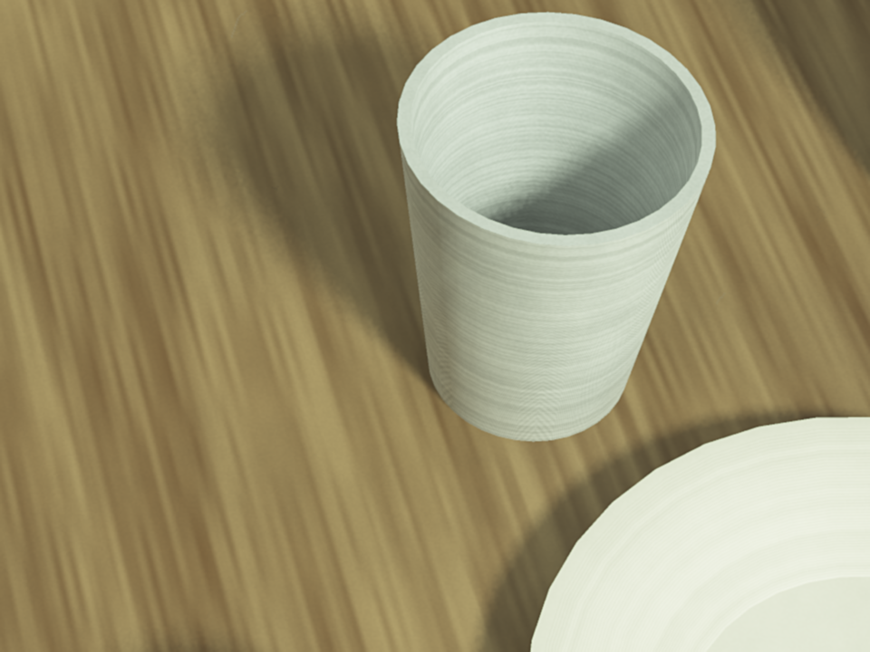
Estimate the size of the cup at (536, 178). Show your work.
Physical size ≈ 10.3 cm
Edges: (448, 406), (599, 19)
Size in pixels = √((599 - 448)² + (406 - 19)²) = 415 px
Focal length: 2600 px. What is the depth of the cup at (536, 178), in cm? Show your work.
Distance from the camera = focal length × physical size / size in pixels = 2600 × 10.3 / 415 = 64.5 cm
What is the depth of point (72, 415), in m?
0.633
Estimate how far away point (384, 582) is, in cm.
60.7
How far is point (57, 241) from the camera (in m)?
0.668
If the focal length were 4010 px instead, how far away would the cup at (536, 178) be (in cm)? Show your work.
Distance from the camera = focal length × physical size / size in pixels = 4010 × 10.3 / 415 = 99.5 cm
